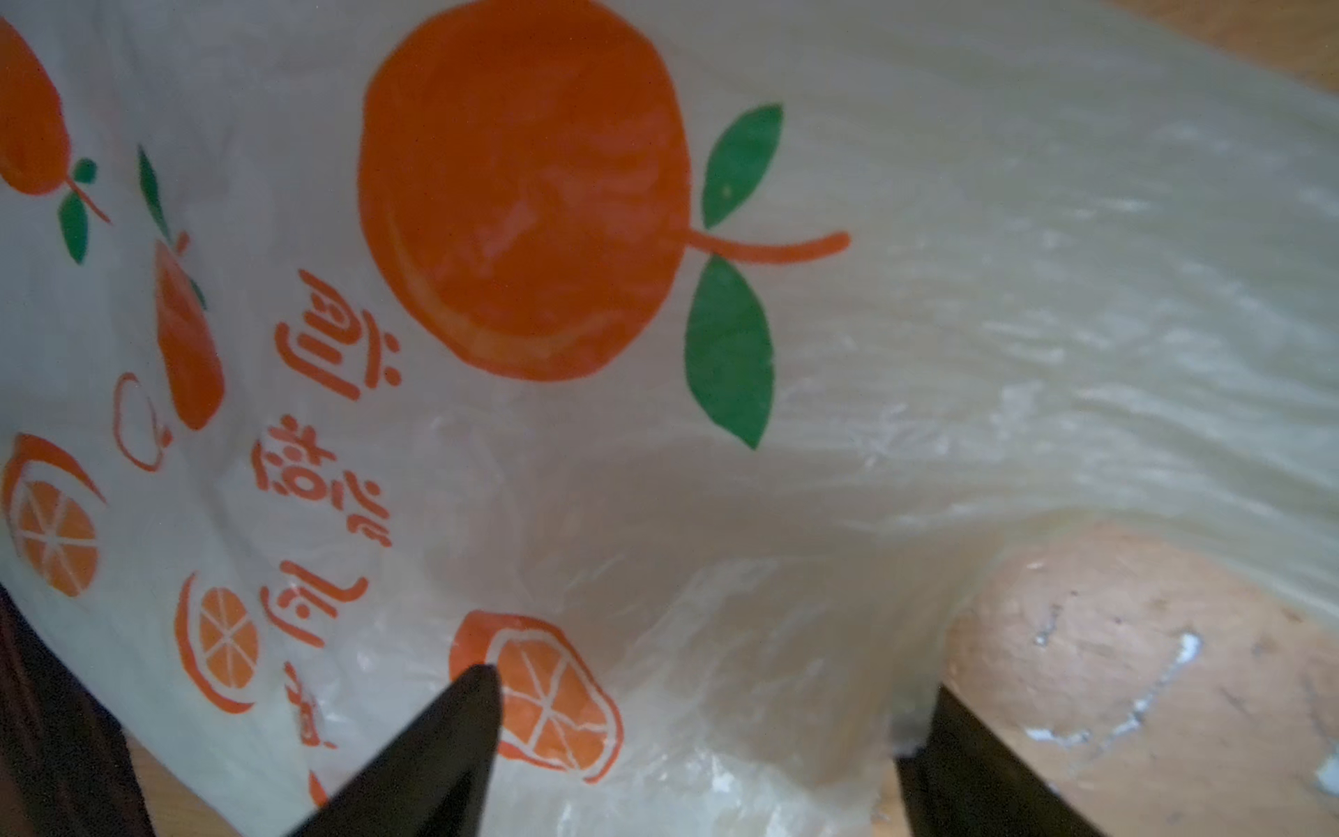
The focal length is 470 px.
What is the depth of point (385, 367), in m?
0.12
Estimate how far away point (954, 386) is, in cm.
8.4
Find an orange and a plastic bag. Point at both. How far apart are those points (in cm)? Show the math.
Orange: at (560, 716), depth ≈ 12.1 cm
Plastic bag: at (583, 344), depth ≈ 10.3 cm
Offset in the image plane ≈ 8.8 cm
Depth offset = 12.1 − 10.3 = 1.8 cm
Straight-line distance = √(offset in the image plane² + depth offset²) = √(8.8² + 1.8²) = 9.0 cm
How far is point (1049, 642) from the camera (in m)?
0.10
